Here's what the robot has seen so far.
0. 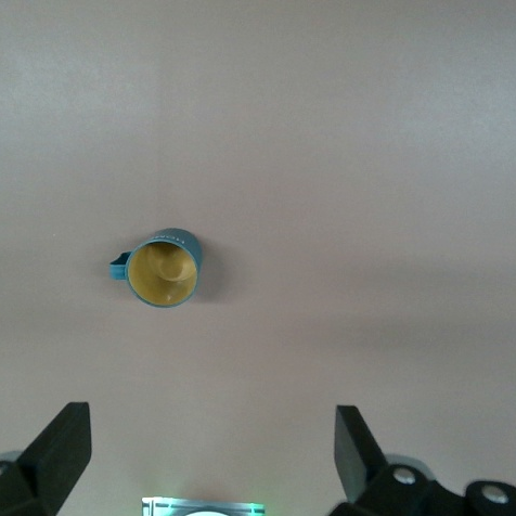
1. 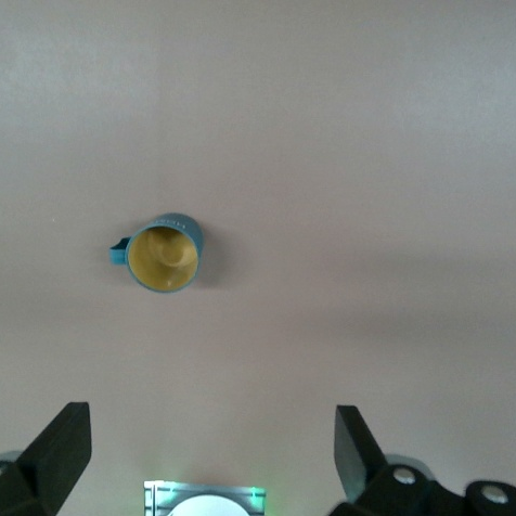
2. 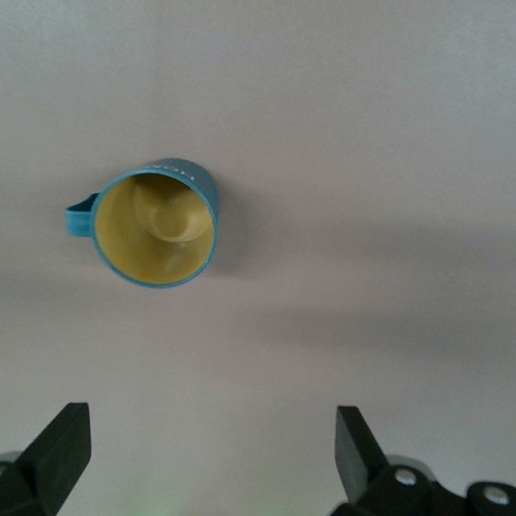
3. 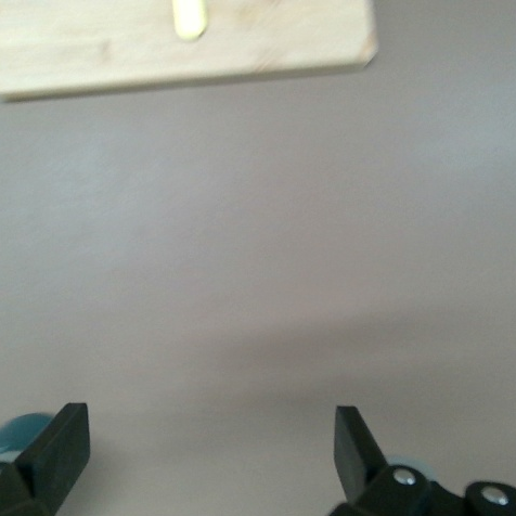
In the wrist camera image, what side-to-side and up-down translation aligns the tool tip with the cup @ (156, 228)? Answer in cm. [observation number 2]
6.3 cm left and 6.5 cm up

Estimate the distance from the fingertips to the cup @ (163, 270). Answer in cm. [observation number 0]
41.6 cm

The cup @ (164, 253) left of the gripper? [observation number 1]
yes

